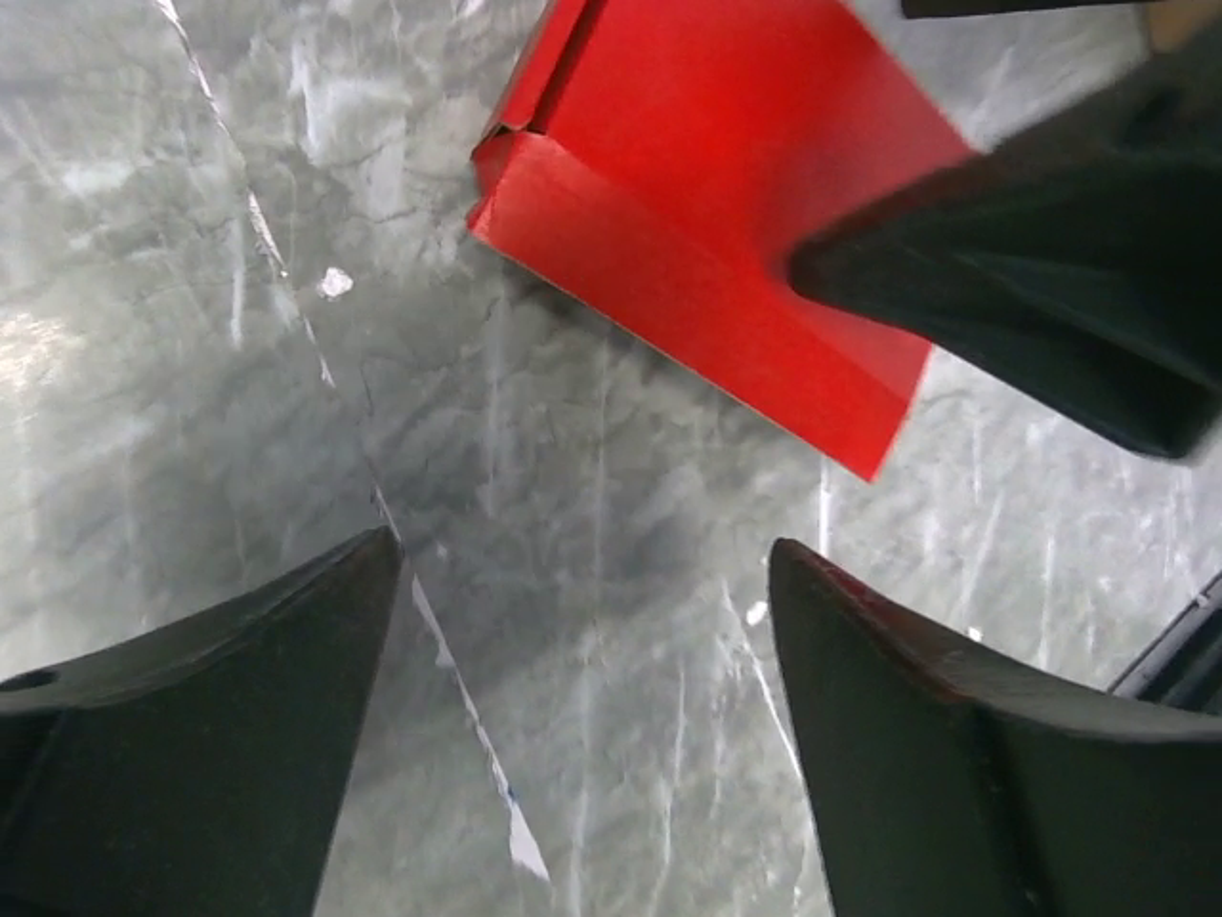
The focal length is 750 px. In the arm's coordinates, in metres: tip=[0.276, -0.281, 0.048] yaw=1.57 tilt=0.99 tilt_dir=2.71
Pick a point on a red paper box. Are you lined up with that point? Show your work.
Red paper box: at (669, 142)
Spot straight below the gripper: (513, 535)
Offset right in the image ≈ 0.017 m
Offset up in the image ≈ 0.084 m
Image right, in the arm's axes = (cos(yaw), sin(yaw)) = (cos(1.57), sin(1.57)) = (0.001, 1.000)
Image up, in the arm's axes = (-sin(yaw), cos(yaw)) = (-1.000, 0.001)
Move = offset right * image right + offset up * image up = 0.017 * (0.001, 1.000) + 0.084 * (-1.000, 0.001) = (-0.084, 0.017) m
Target = tip + move = (0.276, -0.281) + (-0.084, 0.017) = (0.192, -0.264) m
Distance to move = sqrt((-0.084)^2 + 0.017^2) = 0.086 m
Lined up (within 0.02 m)? 0.086 >= 0.02, so no
